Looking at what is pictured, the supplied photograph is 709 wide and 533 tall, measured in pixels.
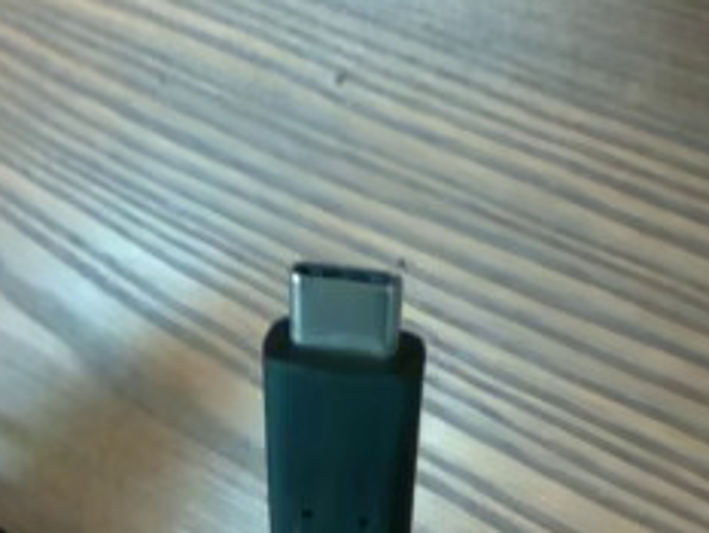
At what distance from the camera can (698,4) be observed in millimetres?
226

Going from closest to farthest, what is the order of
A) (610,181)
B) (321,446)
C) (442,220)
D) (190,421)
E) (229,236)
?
(321,446)
(610,181)
(442,220)
(229,236)
(190,421)

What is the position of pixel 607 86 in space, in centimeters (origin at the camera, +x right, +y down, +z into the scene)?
(6.1, -4.3, 23.9)

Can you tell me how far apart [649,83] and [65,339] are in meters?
0.22

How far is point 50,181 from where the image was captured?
0.34 m

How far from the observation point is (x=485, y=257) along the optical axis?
264 millimetres

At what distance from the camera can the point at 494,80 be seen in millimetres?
253

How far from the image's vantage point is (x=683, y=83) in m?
0.23

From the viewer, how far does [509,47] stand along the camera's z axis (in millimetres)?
249

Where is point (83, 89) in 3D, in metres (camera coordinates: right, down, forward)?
(-0.088, -0.058, 0.320)

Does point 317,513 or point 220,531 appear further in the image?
point 220,531

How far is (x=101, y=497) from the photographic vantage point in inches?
14.00

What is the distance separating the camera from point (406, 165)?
0.27 meters

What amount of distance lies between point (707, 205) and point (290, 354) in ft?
0.59

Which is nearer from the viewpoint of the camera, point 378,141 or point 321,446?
point 321,446

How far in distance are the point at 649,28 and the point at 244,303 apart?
0.14 m

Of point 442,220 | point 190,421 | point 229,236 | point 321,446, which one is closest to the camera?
point 321,446

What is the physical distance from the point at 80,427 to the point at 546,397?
0.18m

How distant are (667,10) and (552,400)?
103mm

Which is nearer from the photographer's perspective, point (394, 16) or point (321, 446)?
point (321, 446)

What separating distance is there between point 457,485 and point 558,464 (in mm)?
31

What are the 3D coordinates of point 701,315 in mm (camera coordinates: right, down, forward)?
(84, 12, 239)

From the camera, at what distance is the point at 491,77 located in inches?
9.96
